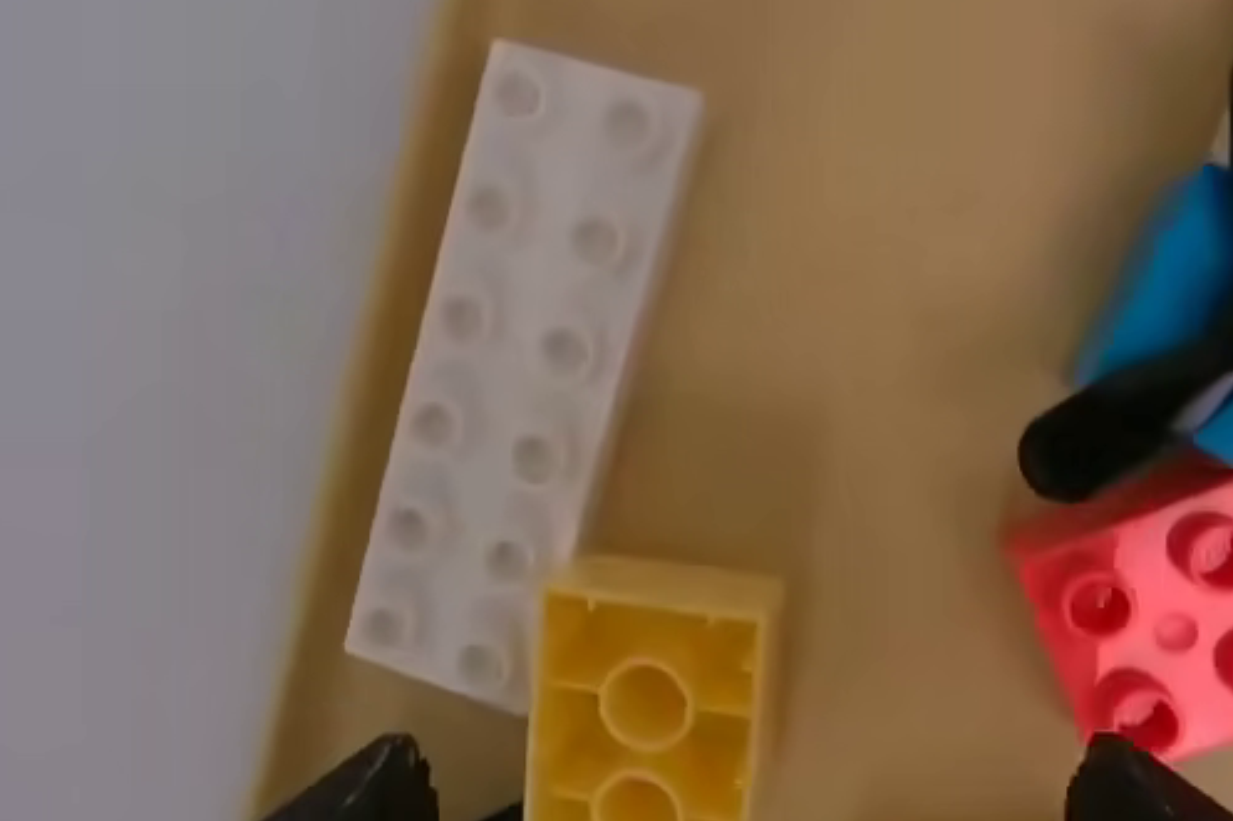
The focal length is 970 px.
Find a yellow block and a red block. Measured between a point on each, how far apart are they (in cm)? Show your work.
Yellow block: pixel (653, 665), depth ≈ 13.4 cm
Red block: pixel (1177, 628), depth ≈ 12.3 cm
Offset across the image ≈ 6.8 cm
Depth offset = 13.4 - 12.3 = 1.1 cm
Straight-line distance = √(offset across the image² + depth offset²) = √(6.8² + 1.1²) = 6.9 cm
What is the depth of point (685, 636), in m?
0.133
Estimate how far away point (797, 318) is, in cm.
14.7
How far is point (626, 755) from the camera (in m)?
0.136
